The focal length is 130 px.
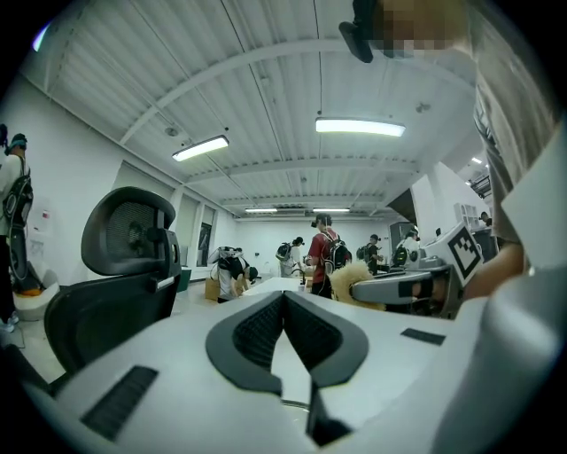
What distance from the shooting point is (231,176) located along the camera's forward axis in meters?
2.966

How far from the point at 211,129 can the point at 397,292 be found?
8.506 ft

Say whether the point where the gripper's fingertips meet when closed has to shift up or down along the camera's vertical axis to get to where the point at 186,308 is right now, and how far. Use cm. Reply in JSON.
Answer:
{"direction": "down", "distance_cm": 142.4}

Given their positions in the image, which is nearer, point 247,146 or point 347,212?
point 247,146

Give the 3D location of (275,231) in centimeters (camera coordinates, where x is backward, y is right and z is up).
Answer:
(-454.5, -31.0, -27.9)

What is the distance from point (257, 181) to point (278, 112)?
1.934 metres

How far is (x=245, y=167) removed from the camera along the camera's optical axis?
2713 mm

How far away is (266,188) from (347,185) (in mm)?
2208

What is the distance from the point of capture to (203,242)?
4115mm

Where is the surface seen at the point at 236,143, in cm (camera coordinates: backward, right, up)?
(-206.6, -82.7, 141.6)

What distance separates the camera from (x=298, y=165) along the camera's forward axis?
2.463 meters

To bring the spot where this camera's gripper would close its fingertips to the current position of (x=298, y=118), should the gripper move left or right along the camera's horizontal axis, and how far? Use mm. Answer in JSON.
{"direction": "right", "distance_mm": 189}

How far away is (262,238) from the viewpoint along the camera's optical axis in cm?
457.2

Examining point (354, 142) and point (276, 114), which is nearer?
point (276, 114)

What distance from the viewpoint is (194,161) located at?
2.481 metres

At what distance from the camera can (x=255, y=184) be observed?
3470mm

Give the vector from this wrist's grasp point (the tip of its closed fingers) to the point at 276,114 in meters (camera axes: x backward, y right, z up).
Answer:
(-1.433, -0.108, 1.561)

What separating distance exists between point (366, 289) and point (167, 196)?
13.786 feet

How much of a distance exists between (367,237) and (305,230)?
2192 millimetres

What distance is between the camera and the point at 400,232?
9.812 ft

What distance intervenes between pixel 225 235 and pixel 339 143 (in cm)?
433.5

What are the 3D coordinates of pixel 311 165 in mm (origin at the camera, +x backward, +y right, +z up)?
(-2408, 522, 1119)

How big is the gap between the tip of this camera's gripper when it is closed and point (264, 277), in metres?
4.559

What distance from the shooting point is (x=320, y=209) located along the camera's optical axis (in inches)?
165.92

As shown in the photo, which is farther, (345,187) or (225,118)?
(345,187)

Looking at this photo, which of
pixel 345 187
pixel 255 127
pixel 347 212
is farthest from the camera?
pixel 347 212

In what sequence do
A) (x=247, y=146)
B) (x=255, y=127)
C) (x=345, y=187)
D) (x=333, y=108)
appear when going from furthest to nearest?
(x=345, y=187)
(x=247, y=146)
(x=255, y=127)
(x=333, y=108)
